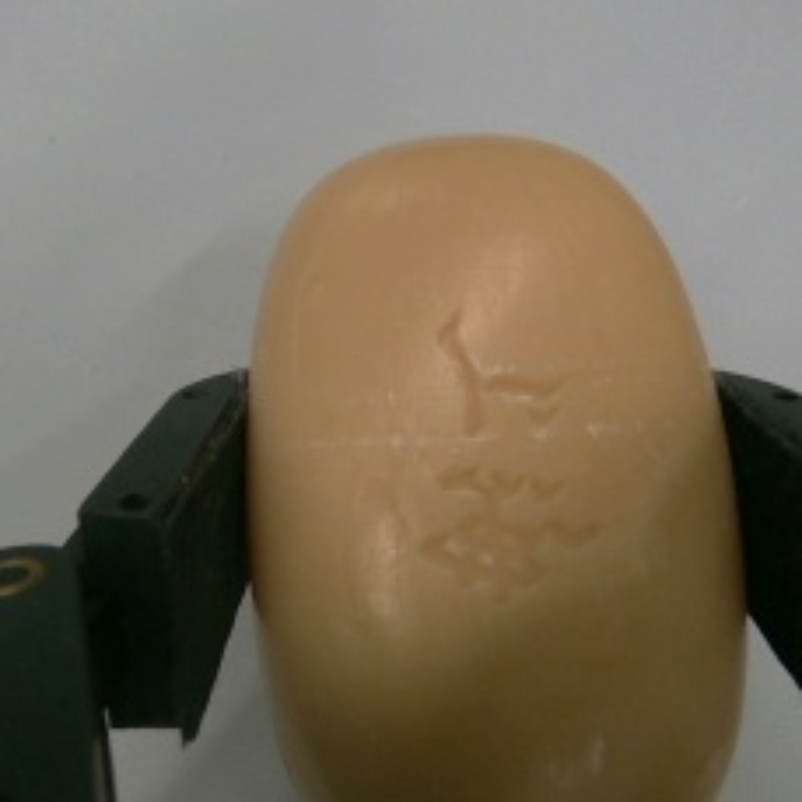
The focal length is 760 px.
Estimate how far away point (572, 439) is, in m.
0.076
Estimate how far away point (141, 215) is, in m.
0.149
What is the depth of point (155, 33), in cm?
16.5
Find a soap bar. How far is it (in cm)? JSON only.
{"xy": [495, 530], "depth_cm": 7.3}
